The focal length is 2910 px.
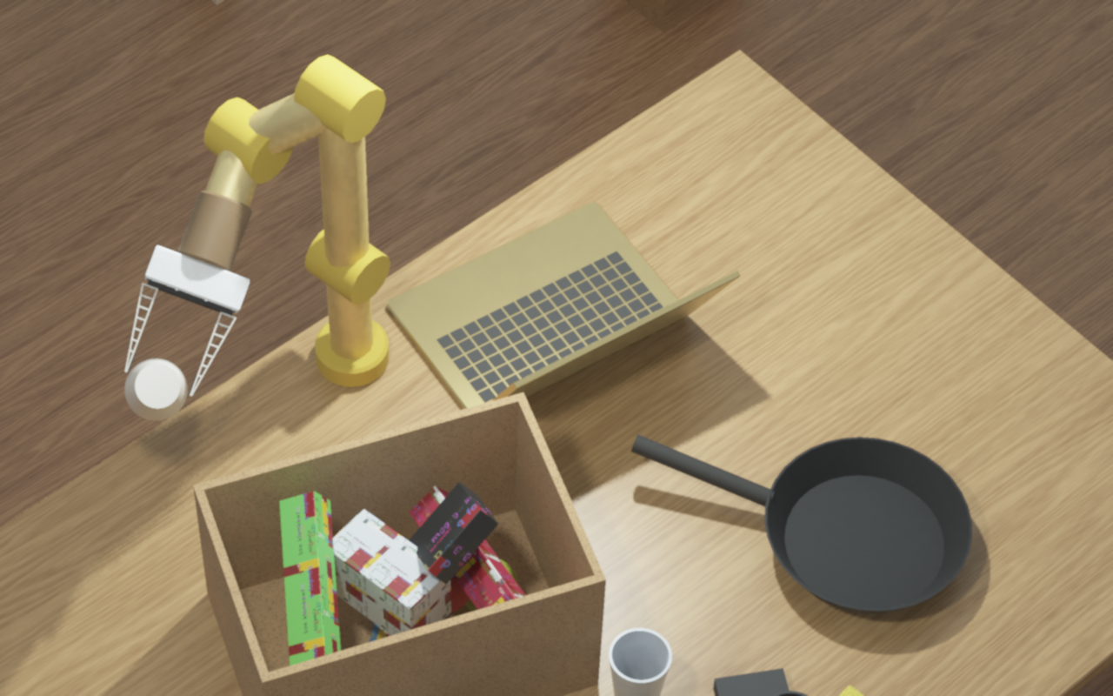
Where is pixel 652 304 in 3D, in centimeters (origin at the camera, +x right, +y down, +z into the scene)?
(11.8, -5.4, 357.5)

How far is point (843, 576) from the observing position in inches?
132.05

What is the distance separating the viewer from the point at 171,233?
461.4 cm

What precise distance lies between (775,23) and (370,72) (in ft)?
2.267

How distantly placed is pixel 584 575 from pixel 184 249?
0.563 metres

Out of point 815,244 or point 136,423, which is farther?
point 136,423

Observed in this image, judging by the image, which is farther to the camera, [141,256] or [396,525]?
[141,256]

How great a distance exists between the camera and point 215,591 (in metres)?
3.225

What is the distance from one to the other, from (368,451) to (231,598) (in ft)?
0.782

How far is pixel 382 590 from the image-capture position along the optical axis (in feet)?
10.276

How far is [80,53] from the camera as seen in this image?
4839 mm

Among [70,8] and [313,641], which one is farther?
[70,8]

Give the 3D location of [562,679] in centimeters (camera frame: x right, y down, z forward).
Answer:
(0.6, 36.7, 322.3)

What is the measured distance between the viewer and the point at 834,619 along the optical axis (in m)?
3.324

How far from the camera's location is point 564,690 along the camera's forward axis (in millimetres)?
3246

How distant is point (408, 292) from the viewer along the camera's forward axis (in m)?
3.576

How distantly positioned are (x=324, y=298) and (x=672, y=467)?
1285mm
